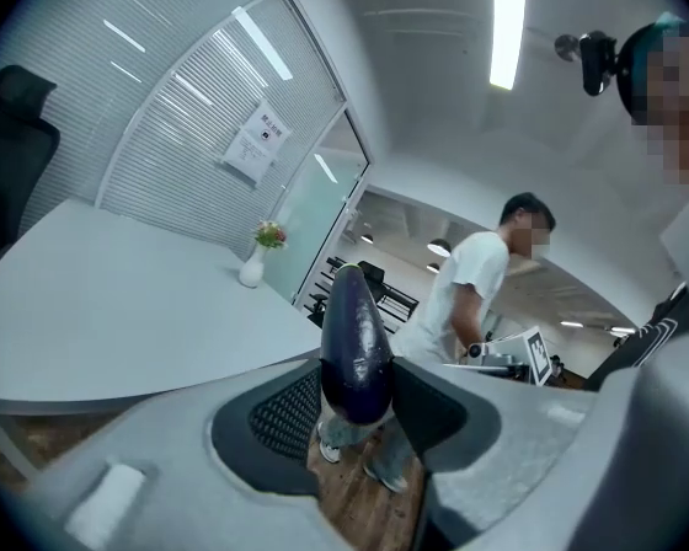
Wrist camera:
> From the camera's point of view, which is nearer: the notice at (x=255, y=144) or the surface at (x=448, y=165)?
the notice at (x=255, y=144)
> Depth comparison between the surface at (x=482, y=160) and the surface at (x=206, y=144): which is farther?
The surface at (x=482, y=160) is further.
> Quick one: the surface at (x=418, y=204) or the surface at (x=273, y=317), which is farther out from the camera?
The surface at (x=418, y=204), by depth.
> Could you estimate how far the surface at (x=450, y=121) is from the camera, in centimeters?
205 cm from the camera.
> How far is it from the notice at (x=255, y=144) over to the surface at (x=482, y=160), in centimeters?
Just about 271 cm.
> What's the depth to the surface at (x=244, y=134), in centimeters?
Around 96 cm.
> Estimate the real-world distance between the surface at (x=273, y=317) and the surface at (x=418, y=204). Report lengths in centimeters.
Estimated: 222 cm.
